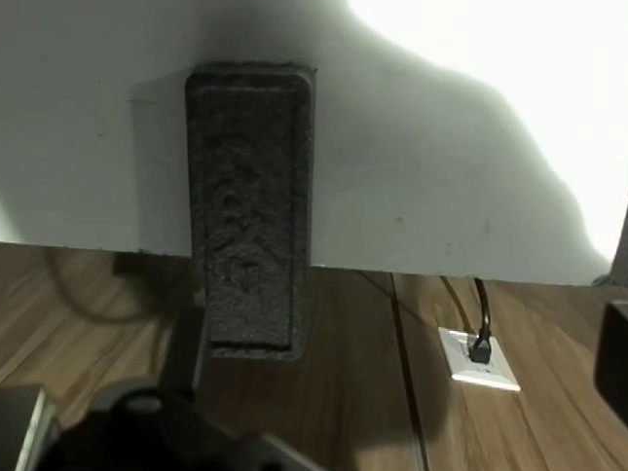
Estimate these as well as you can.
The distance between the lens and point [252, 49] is 30 cm.
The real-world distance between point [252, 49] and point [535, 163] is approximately 13 cm.
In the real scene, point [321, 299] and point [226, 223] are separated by 78 cm, point to point.
